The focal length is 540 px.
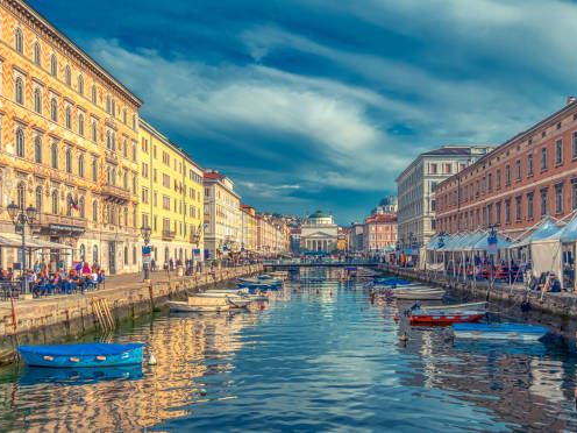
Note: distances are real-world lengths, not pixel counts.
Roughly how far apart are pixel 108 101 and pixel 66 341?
37.7 meters

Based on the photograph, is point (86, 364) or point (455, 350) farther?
point (455, 350)

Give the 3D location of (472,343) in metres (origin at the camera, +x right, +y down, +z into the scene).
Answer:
(8.91, 6.16, 25.67)

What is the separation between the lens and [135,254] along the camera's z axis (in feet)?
213

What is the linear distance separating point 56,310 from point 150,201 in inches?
1761

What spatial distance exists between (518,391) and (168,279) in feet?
127

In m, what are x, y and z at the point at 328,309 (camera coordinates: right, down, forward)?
(3.34, 7.67, 44.37)

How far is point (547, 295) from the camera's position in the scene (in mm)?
29692

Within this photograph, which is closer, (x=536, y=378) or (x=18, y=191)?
(x=536, y=378)

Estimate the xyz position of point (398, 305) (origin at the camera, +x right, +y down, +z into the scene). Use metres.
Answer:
(9.66, 7.81, 46.79)

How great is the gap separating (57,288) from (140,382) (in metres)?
16.6

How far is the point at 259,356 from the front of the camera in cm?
2356

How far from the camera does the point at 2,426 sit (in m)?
14.2

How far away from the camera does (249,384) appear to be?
1848 centimetres

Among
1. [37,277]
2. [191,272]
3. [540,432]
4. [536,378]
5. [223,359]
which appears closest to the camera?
[540,432]

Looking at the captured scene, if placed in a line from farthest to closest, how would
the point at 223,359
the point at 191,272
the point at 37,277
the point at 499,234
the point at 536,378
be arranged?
the point at 191,272
the point at 499,234
the point at 37,277
the point at 223,359
the point at 536,378

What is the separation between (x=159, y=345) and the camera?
26.5 metres

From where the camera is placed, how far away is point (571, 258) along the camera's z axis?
37.9m

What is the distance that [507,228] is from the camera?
197 feet

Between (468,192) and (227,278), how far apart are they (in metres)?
36.5

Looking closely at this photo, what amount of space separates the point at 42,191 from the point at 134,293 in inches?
525

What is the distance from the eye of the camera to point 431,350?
24291 mm

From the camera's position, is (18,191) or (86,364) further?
(18,191)
